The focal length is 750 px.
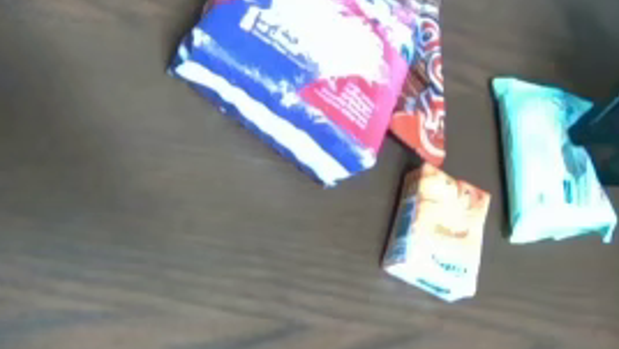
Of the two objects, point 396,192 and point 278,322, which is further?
point 396,192

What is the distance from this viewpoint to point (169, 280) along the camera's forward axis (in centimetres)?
42.5

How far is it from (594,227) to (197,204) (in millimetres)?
307

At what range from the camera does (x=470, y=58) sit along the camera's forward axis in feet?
2.017

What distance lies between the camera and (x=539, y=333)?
1.844 feet

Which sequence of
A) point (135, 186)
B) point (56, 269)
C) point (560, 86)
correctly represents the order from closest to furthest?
point (56, 269) → point (135, 186) → point (560, 86)

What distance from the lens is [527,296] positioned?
568 mm

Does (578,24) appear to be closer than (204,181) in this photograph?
No

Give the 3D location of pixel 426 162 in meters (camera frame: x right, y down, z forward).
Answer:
(0.076, -0.008, 0.541)

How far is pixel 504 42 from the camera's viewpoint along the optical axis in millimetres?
642

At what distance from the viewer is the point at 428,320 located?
515mm

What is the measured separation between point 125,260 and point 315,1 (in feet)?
0.664

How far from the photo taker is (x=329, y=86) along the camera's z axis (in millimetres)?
473

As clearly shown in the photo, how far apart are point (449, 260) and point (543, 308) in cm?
10.5

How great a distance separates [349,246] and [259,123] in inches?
3.91

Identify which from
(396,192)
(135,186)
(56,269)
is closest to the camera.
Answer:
(56,269)

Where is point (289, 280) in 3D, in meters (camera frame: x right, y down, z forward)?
(-0.014, 0.064, 0.468)

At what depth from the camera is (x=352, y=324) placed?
482mm

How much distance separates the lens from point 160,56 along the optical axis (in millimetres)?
465

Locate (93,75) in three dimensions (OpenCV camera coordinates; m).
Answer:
(-0.130, -0.060, 0.436)

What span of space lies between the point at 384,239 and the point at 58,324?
22.5 centimetres

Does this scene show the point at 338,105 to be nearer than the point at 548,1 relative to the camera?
Yes

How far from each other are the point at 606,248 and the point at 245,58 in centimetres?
33.4
